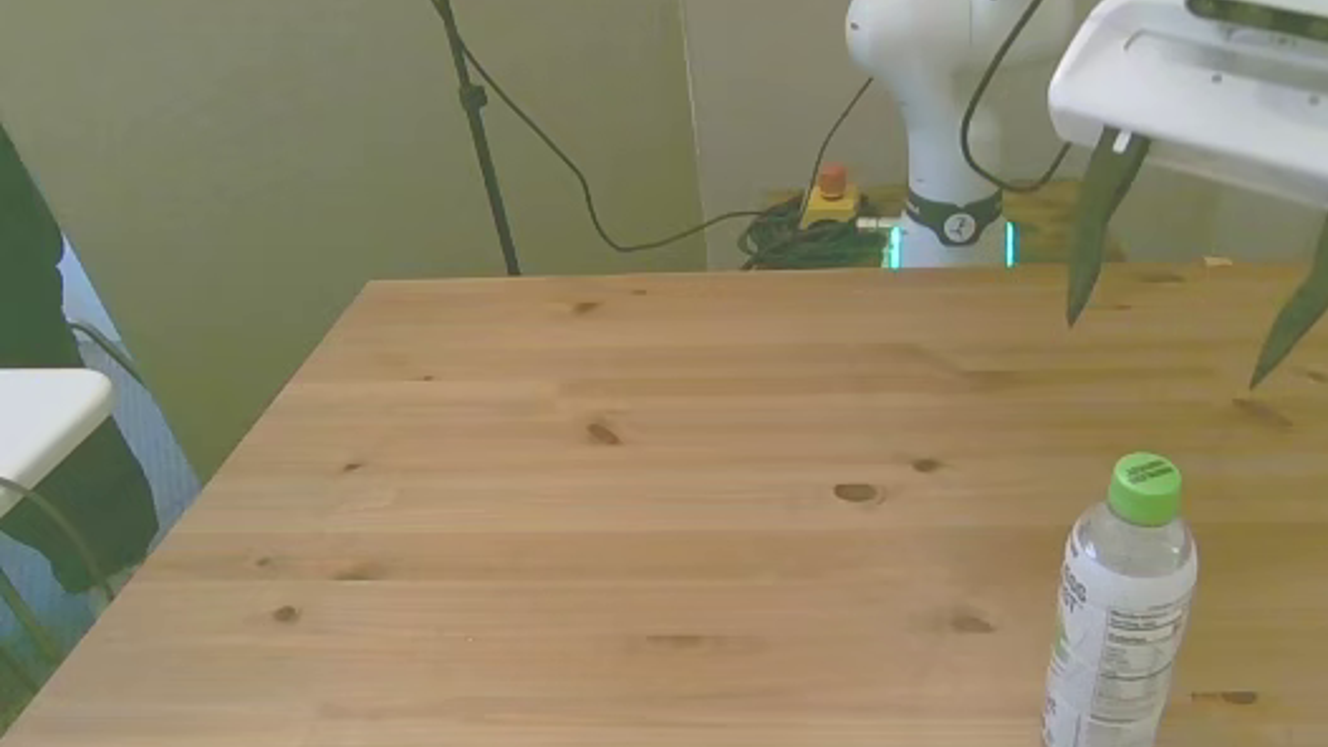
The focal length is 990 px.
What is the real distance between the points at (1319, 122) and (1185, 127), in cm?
5.7
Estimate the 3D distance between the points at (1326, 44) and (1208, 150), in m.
0.07
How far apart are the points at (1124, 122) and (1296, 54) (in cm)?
8.2
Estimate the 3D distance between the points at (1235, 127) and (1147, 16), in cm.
7.8
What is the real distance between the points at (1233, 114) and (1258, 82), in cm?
2.1
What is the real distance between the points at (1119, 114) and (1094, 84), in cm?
2.2
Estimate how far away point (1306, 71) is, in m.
0.47
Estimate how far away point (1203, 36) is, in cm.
48.8
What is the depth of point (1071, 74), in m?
0.50
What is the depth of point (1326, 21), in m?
0.46
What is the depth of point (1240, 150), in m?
0.46
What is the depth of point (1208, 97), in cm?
47.5
